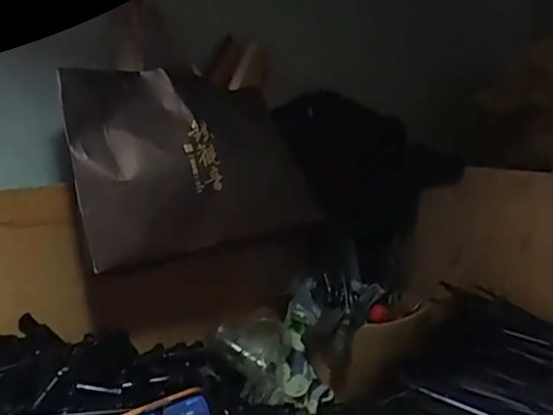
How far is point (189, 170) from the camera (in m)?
0.657
